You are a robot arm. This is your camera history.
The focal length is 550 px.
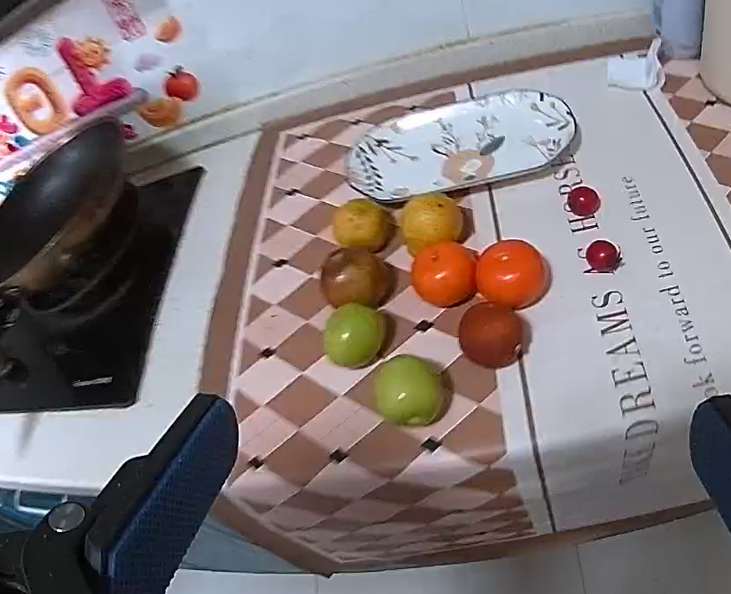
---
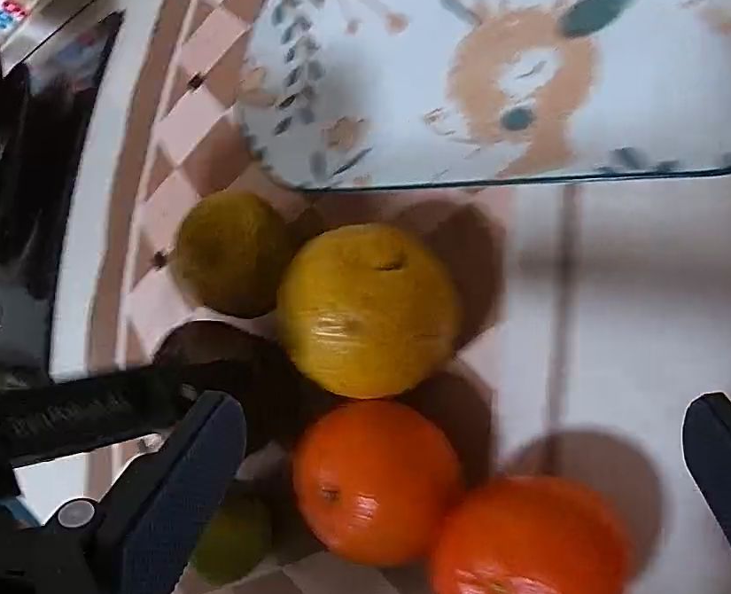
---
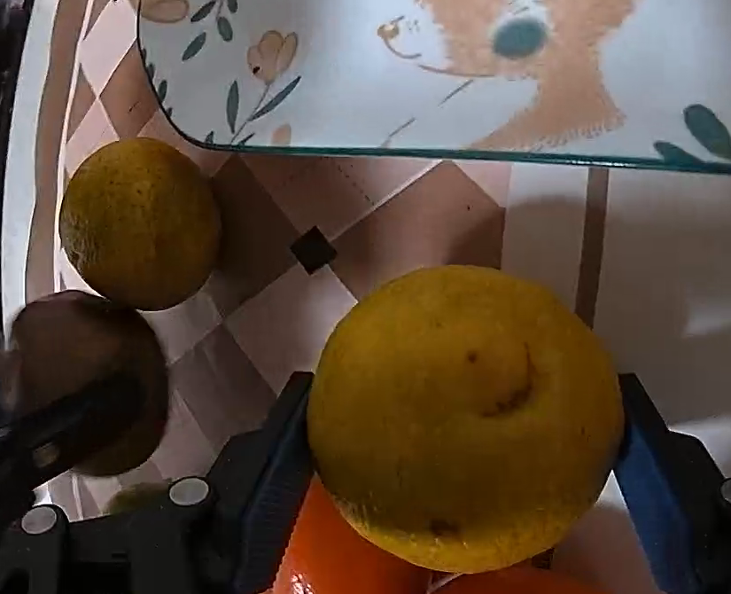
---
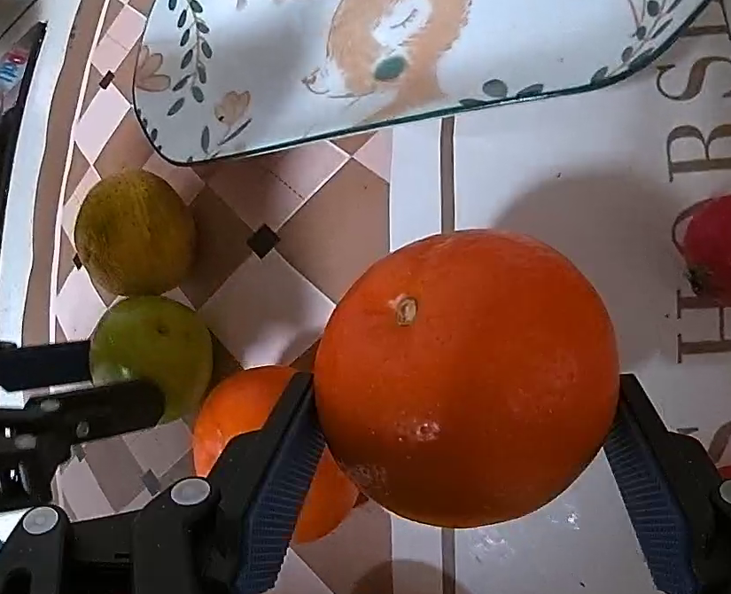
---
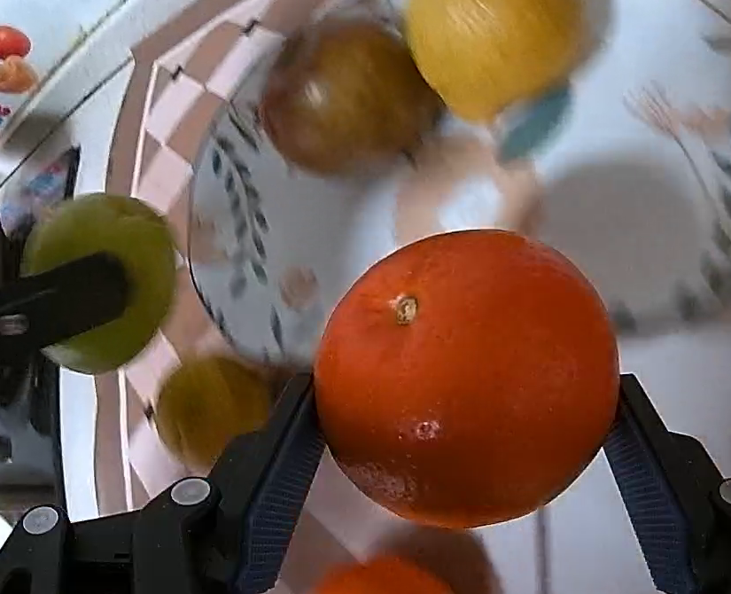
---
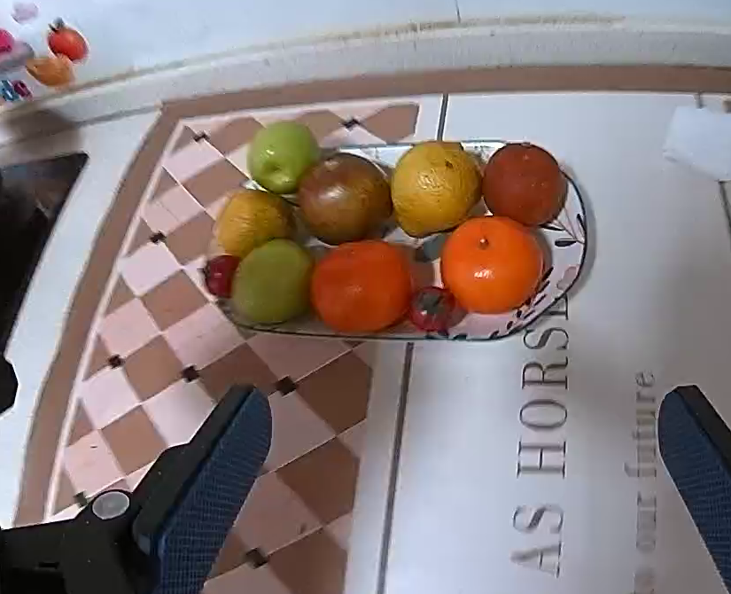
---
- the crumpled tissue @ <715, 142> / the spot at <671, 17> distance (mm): 127
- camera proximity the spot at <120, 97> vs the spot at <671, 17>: spot at <671, 17>
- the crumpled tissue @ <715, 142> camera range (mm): 345
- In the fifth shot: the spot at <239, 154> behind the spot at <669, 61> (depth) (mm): 119
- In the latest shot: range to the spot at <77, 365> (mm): 439
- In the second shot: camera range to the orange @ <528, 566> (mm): 137
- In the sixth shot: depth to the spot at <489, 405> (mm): 327
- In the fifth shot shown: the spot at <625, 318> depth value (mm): 142
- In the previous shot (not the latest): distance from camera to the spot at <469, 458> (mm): 86
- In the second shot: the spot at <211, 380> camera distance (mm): 197
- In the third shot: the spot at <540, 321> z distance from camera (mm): 86
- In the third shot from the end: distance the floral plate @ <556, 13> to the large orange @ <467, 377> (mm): 136
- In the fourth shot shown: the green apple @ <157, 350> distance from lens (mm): 204
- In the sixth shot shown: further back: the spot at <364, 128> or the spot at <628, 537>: spot at <364, 128>
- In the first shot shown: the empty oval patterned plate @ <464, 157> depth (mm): 626
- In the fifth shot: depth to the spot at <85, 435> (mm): 393
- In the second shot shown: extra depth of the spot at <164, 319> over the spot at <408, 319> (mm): 149
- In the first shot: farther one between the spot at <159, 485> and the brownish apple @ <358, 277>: brownish apple @ <358, 277>
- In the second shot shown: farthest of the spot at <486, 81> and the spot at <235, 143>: spot at <235, 143>
